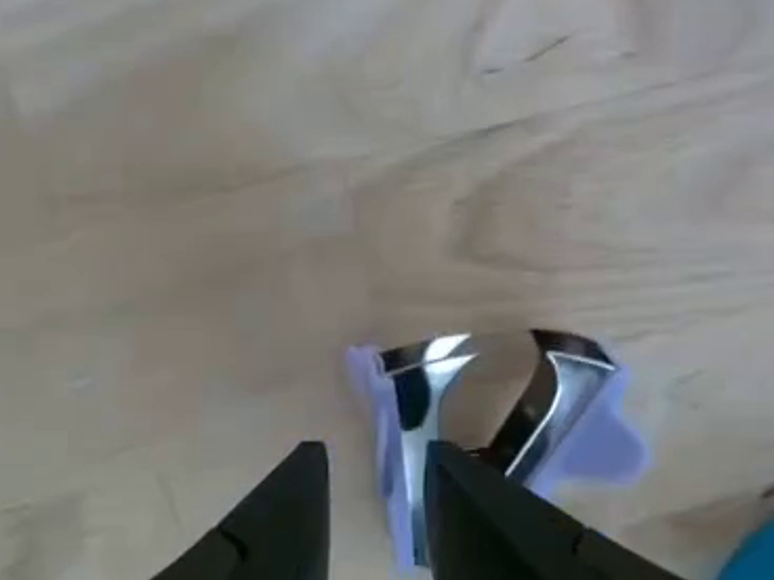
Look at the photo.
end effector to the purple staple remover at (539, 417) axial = 27 mm
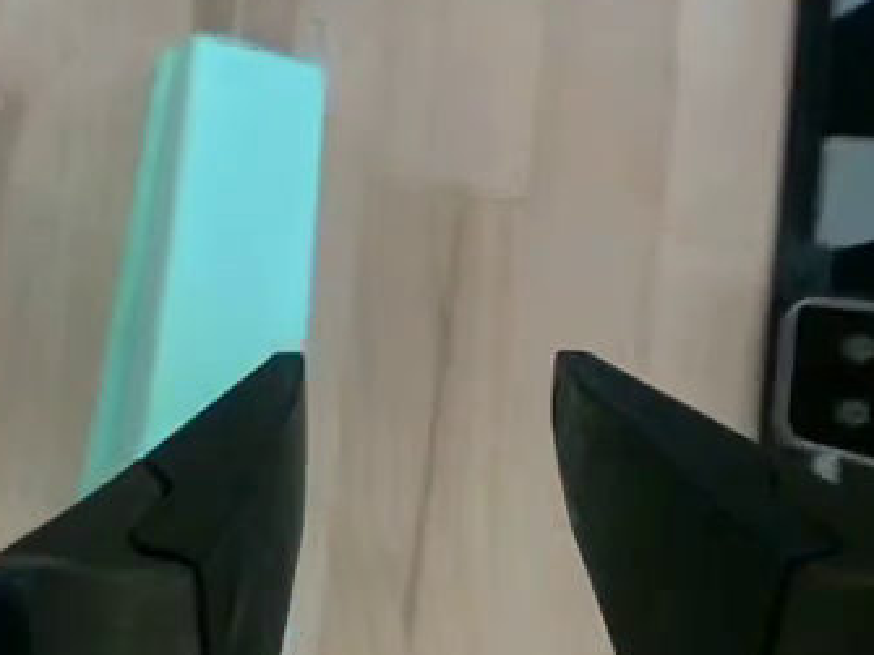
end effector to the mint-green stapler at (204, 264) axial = 43 mm
